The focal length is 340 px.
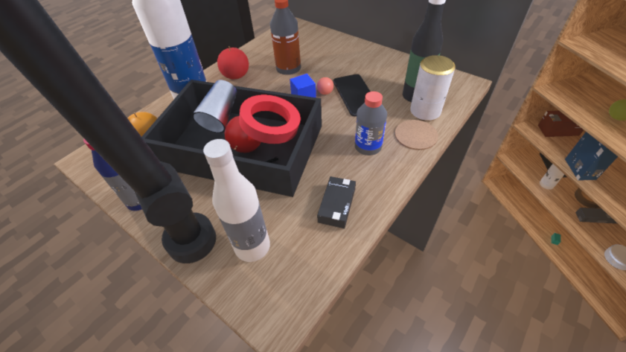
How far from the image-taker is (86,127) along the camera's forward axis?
0.338 metres

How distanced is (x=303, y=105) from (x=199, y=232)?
332 millimetres

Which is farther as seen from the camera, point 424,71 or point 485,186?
point 485,186

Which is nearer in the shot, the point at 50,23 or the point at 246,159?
the point at 50,23

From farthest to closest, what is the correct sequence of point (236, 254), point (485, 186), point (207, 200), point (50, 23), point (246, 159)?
point (485, 186) > point (207, 200) > point (246, 159) > point (236, 254) > point (50, 23)

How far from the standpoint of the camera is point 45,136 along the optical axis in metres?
2.073

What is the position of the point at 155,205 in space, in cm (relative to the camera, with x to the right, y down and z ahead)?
(-20.1, 3.8, 43.7)

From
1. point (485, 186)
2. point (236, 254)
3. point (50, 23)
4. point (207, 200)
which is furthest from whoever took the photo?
point (485, 186)

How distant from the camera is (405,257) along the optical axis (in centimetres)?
147.0

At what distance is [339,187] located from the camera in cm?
61.1

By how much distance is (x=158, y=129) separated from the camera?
674 millimetres

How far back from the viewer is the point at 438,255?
4.825ft

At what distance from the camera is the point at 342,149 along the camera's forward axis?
2.314 feet

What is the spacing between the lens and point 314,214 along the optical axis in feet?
1.990

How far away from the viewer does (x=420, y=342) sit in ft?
4.115

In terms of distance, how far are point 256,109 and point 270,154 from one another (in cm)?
9.5

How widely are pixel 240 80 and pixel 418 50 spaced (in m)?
0.439

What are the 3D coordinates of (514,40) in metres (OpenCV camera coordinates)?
(0.434, -0.292, 0.745)

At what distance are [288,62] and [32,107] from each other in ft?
7.545

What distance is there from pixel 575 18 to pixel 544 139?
454mm

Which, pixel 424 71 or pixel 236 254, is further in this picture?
pixel 424 71

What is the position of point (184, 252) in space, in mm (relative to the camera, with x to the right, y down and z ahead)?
(-199, 119, 530)

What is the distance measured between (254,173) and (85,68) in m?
0.328
